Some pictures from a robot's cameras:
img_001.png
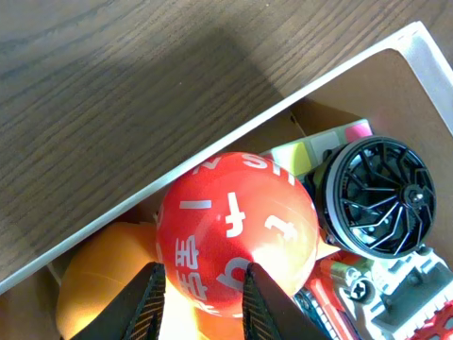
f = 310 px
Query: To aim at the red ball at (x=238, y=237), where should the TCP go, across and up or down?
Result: Right by 1.4 cm and up by 1.2 cm
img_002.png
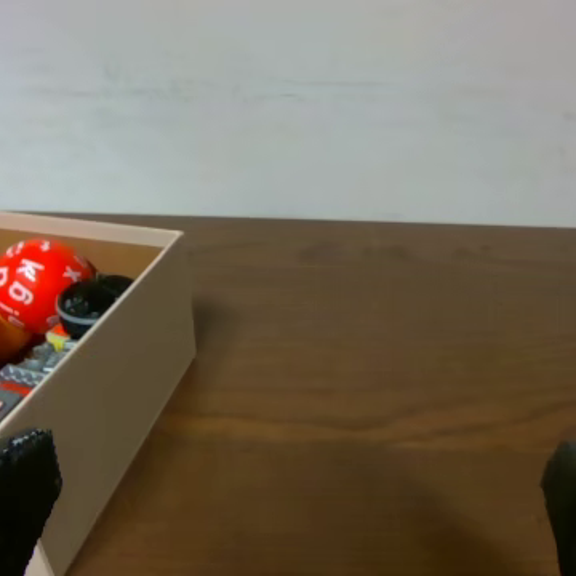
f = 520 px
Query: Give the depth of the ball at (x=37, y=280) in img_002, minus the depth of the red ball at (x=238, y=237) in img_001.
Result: 22.2 cm
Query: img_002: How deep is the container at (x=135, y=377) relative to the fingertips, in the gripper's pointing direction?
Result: About 17.5 cm
